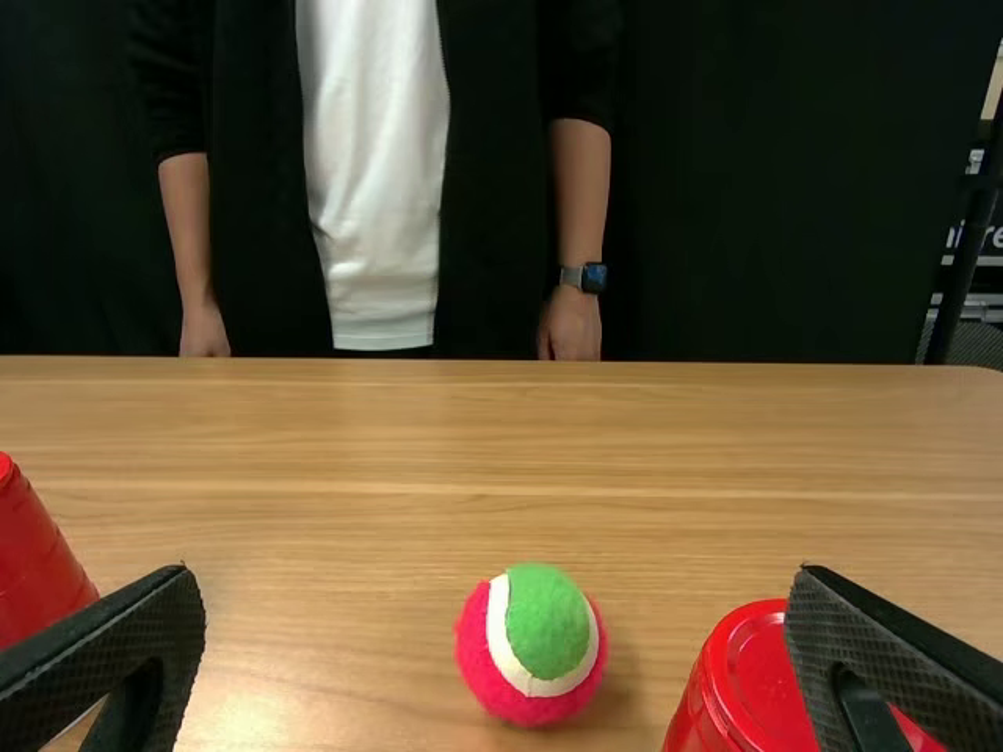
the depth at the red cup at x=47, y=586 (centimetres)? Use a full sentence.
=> From the viewpoint of this photo, the red cup at x=47, y=586 is 26.5 centimetres away.
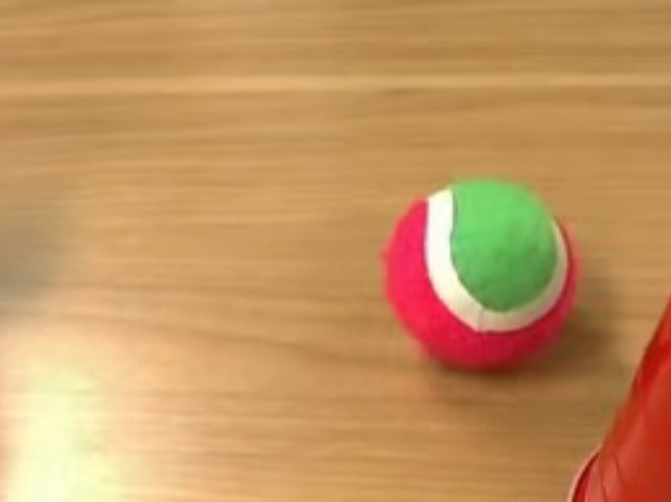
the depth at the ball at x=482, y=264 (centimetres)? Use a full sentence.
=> From the viewpoint of this photo, the ball at x=482, y=264 is 32.8 centimetres away.
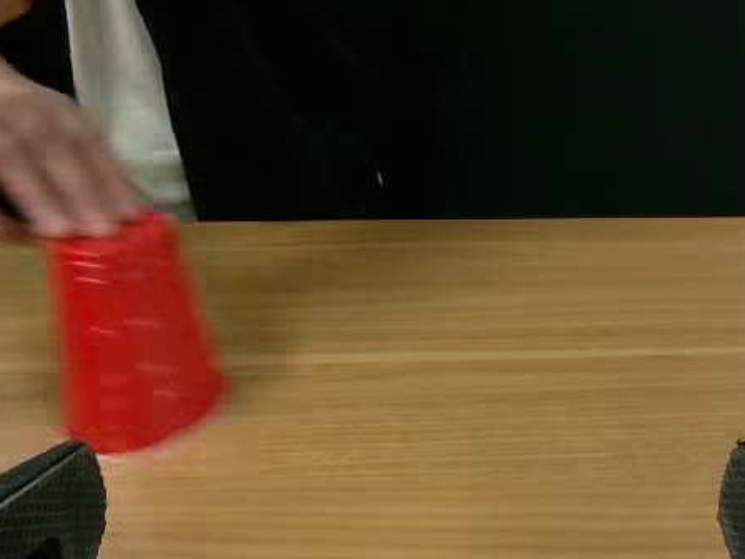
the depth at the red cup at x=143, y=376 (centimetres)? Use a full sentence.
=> From the viewpoint of this photo, the red cup at x=143, y=376 is 34.8 centimetres away.
